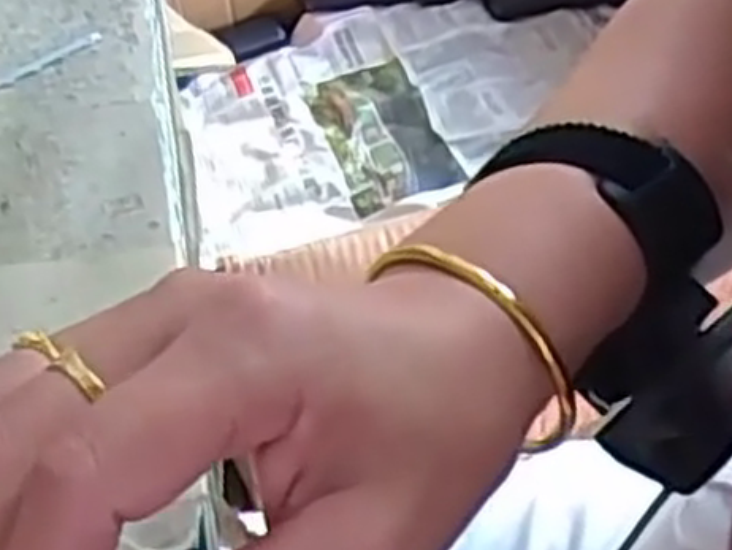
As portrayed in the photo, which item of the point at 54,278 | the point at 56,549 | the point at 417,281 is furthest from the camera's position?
the point at 54,278

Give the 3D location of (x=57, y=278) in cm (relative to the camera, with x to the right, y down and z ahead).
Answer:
(-11.1, 0.2, 41.5)

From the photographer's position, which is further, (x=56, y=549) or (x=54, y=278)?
(x=54, y=278)

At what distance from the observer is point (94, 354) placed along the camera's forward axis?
0.236 m

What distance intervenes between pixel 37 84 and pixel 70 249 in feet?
0.295

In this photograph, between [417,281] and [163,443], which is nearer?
[163,443]

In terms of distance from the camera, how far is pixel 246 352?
0.734 feet

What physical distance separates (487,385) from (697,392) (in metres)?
0.077

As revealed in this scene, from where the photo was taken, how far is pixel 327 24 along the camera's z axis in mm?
1014

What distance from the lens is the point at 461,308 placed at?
0.281m

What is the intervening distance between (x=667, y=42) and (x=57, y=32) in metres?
0.258

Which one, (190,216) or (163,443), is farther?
(190,216)

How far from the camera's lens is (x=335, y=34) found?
1013 millimetres

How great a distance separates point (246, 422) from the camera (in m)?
0.222

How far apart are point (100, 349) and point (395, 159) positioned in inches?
27.69

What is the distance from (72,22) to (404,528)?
12.93 inches

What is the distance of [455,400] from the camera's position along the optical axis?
0.862 ft

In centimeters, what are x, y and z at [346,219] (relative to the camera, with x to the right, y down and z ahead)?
(-1.6, -4.3, 90.0)

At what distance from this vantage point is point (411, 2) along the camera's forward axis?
1029mm

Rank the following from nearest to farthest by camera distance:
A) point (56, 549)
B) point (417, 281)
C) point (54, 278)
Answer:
1. point (56, 549)
2. point (417, 281)
3. point (54, 278)

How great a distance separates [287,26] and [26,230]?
2.084ft

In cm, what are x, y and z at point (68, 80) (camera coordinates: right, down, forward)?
(-12.3, -8.1, 47.2)

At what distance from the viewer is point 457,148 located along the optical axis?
93.5cm
